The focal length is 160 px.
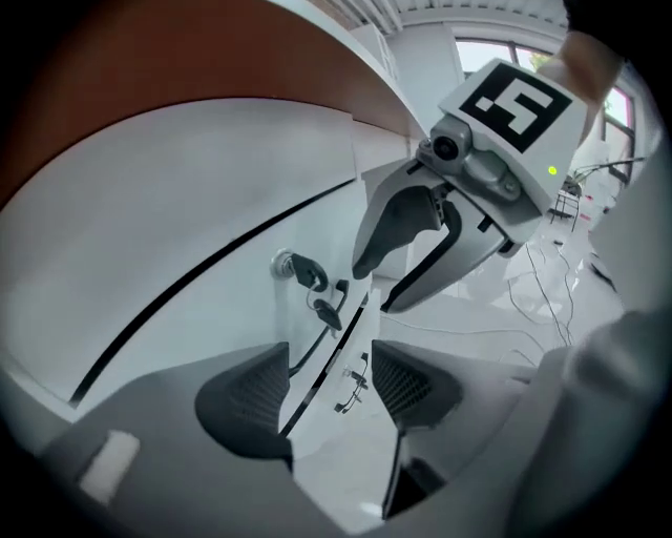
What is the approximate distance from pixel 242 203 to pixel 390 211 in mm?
107

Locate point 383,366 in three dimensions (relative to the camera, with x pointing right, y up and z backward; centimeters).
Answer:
(2.9, -5.7, -7.8)

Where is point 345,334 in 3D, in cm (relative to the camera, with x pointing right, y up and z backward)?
(2.2, -10.9, -23.3)

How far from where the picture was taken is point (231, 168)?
72mm

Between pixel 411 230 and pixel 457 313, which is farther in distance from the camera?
pixel 457 313

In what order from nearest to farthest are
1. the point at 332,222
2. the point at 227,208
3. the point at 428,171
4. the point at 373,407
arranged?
the point at 227,208 < the point at 428,171 < the point at 332,222 < the point at 373,407

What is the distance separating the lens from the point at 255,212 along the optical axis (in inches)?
3.68

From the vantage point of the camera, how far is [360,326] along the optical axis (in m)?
0.27

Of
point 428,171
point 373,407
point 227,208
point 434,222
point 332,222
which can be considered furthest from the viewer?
point 373,407

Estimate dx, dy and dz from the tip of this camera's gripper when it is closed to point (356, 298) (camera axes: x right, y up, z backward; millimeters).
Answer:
(31, 0, -131)

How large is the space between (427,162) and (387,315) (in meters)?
0.74

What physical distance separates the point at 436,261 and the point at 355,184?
0.485 ft

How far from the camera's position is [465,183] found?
79 mm

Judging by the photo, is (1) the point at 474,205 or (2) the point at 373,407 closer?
(1) the point at 474,205

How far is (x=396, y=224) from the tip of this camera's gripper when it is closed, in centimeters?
10.3

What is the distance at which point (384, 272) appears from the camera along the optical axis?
93.5 centimetres

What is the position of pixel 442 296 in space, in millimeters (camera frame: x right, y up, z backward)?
(584, -168, -724)

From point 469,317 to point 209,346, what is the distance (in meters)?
0.92

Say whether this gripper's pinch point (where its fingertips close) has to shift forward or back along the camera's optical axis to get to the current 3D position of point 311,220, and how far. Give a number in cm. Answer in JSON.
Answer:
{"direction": "forward", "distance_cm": 2.8}

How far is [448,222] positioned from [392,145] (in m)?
0.38

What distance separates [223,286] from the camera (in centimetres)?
8.4

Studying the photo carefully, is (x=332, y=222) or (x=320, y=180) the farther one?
(x=332, y=222)

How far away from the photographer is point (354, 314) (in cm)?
25.1

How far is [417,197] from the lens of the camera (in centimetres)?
11.2

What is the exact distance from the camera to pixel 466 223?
0.08 meters

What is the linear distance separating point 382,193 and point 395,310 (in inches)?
3.62

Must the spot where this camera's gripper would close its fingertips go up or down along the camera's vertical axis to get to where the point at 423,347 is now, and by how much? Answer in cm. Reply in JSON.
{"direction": "down", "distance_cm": 29.4}
